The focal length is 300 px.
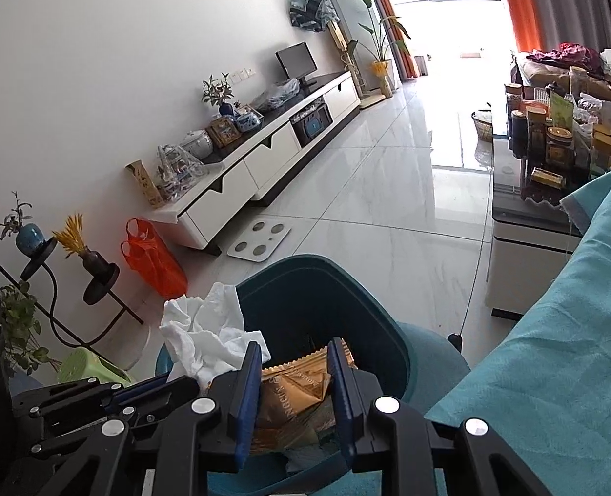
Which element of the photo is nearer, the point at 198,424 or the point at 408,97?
the point at 198,424

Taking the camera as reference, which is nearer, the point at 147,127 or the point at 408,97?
the point at 147,127

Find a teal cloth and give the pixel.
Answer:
[582, 353]

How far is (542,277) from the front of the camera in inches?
23.23

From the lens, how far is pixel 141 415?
5.00 inches

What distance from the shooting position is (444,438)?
64 millimetres

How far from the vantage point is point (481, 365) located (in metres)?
0.121

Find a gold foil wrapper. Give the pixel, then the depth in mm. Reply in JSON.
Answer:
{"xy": [290, 402], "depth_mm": 96}

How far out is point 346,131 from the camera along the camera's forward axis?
233.6cm

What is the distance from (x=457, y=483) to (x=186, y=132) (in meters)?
1.973

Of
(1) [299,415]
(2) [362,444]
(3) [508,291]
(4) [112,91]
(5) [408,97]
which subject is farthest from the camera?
(5) [408,97]

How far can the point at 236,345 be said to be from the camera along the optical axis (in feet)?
0.665

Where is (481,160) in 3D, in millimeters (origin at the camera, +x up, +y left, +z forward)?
(528, -1019, 1478)

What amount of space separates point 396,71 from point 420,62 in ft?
1.739

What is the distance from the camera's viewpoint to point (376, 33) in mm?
2478

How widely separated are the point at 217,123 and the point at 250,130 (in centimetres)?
21.0

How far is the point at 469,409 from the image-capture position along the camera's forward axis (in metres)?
0.104

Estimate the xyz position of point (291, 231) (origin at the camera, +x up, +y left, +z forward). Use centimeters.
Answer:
(8.3, 7.1, 155.3)

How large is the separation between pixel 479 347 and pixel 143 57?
216.8 cm
